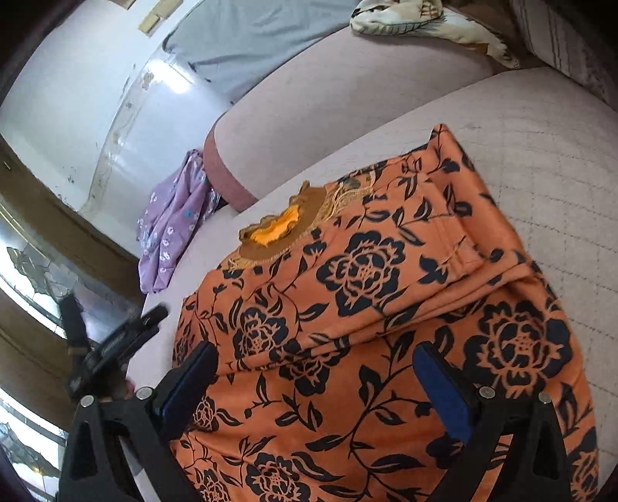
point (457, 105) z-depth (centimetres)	26.1
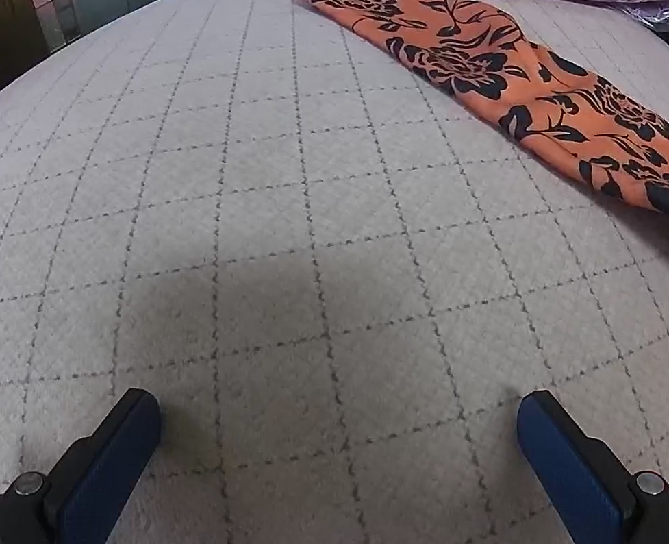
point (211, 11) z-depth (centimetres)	30.7
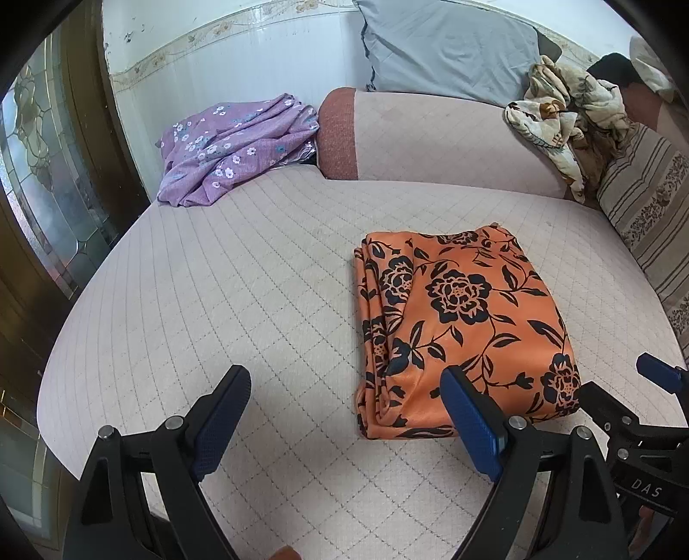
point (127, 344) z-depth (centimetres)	31.0
